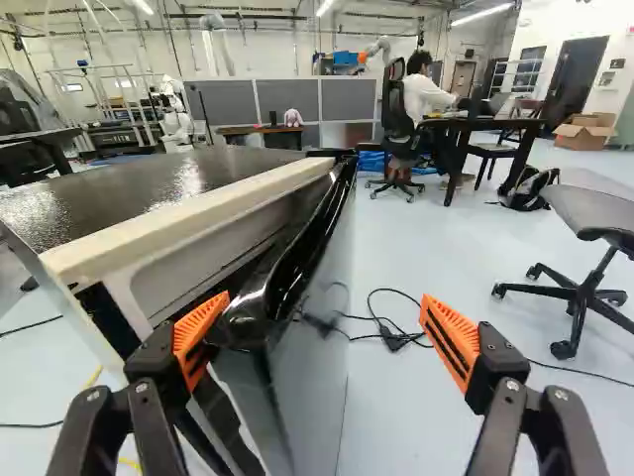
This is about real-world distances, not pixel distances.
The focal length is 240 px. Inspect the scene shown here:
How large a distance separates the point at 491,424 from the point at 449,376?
100.1 centimetres

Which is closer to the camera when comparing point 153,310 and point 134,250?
point 134,250

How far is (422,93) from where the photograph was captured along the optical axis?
201.4 centimetres

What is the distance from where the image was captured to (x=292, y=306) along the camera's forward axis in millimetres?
174

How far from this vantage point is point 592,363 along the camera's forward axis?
3.032 feet

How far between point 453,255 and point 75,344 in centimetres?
212.4

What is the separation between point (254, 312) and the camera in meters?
0.142

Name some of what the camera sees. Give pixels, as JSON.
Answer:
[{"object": "fridge door", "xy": [308, 346]}]

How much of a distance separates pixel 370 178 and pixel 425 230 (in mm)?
1497

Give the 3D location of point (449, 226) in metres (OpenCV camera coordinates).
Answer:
(1.018, -0.184, 1.976)

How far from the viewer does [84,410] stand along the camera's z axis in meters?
0.091

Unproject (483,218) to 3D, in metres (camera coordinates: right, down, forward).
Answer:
(1.386, -0.266, 2.088)

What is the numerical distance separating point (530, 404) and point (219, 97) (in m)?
3.636

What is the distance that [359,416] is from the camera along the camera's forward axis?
0.784 metres

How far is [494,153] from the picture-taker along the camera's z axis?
247.1 centimetres

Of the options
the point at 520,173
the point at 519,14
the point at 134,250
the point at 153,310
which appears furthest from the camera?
the point at 519,14

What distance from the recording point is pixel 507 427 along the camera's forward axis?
87mm

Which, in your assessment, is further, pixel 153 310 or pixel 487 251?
pixel 487 251
